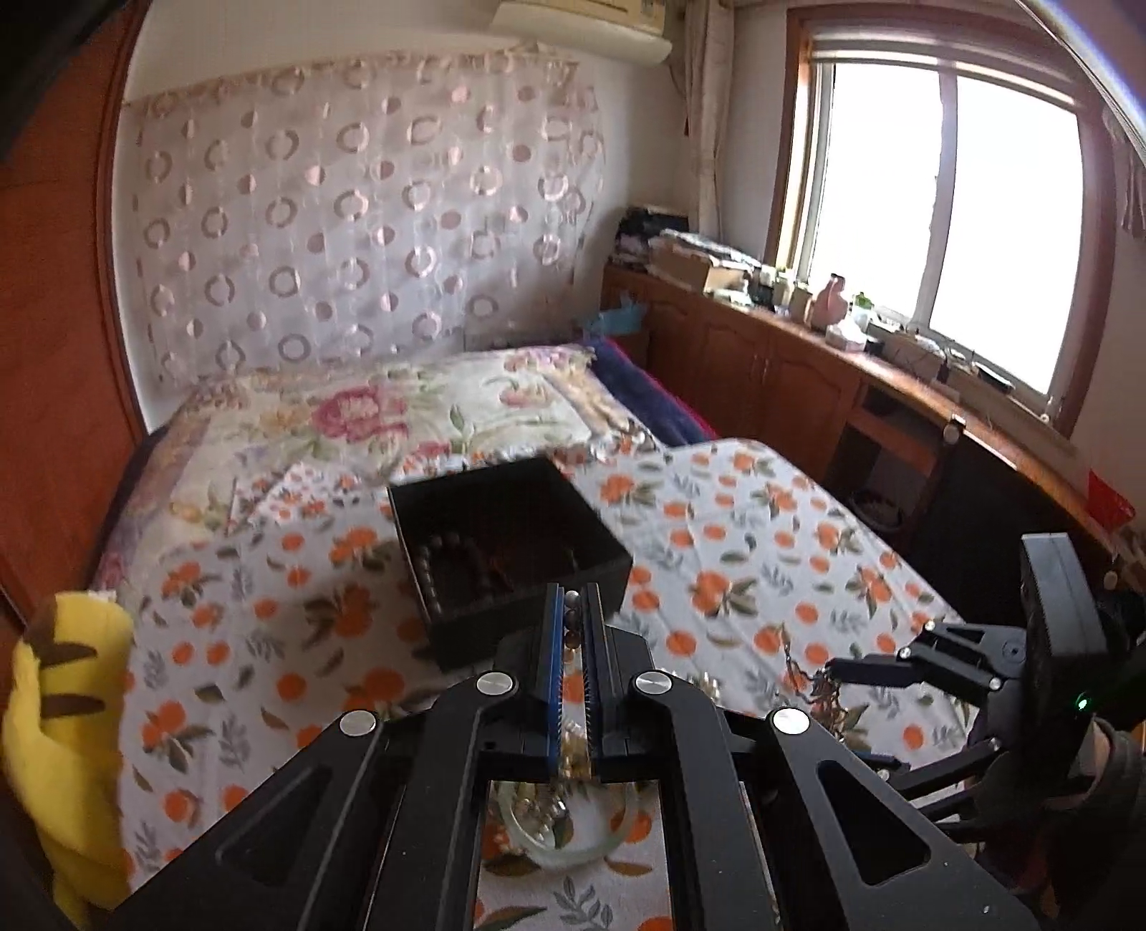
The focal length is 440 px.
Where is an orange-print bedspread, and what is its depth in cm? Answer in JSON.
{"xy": [284, 625], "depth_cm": 24.9}
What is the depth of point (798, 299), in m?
1.515
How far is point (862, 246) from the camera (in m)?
1.383
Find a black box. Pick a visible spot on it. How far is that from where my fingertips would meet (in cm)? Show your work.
Where the fingertips would meet: pixel (571, 602), depth ≈ 13.1 cm
Black box: pixel (523, 515), depth ≈ 35.4 cm
Ahead = object depth - fingertip depth = 35.4 - 13.1 = 22.3 cm
Right of the fingertips ≈ -3.9 cm
Down from the fingertips ≈ -1.3 cm
Straight-line distance = √(ahead² + right² + down²) = √(22.3² + (-3.9)² + (-1.3)²) = 22.7 cm
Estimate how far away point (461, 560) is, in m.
0.318
